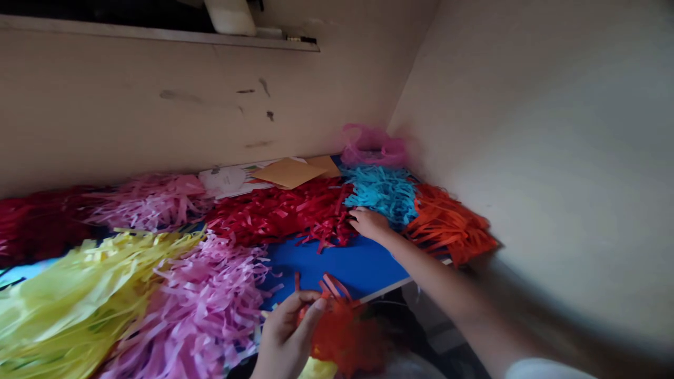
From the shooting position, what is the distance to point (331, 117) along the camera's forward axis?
0.541m

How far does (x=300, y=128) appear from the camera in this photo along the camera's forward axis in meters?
0.538

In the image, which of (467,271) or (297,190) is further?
(467,271)

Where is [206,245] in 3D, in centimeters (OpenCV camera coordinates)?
(-26.6, 14.7, 32.8)

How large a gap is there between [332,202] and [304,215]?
88mm

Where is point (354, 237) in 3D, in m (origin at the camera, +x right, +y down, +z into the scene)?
(0.033, 0.164, 0.423)

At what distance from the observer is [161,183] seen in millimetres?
467

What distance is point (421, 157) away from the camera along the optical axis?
0.573m

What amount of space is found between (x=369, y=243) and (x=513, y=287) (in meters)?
0.426

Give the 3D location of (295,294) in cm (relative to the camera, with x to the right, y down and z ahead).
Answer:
(-6.2, 19.1, 22.6)

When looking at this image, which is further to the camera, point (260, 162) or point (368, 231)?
point (260, 162)

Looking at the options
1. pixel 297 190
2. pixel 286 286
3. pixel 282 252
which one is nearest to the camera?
pixel 286 286

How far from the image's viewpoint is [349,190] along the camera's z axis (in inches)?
18.84

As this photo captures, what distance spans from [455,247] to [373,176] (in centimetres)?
32.4

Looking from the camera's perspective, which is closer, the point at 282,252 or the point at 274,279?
the point at 274,279

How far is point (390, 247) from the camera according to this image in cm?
36.4

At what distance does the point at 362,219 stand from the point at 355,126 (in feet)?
1.144

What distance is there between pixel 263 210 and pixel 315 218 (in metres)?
0.134

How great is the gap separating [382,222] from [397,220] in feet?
0.220

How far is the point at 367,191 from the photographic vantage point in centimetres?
44.7

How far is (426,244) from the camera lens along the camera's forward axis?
40.7 cm

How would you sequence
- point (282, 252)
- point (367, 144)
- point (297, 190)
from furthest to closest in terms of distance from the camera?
point (367, 144) > point (297, 190) > point (282, 252)

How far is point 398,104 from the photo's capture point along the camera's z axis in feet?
1.866
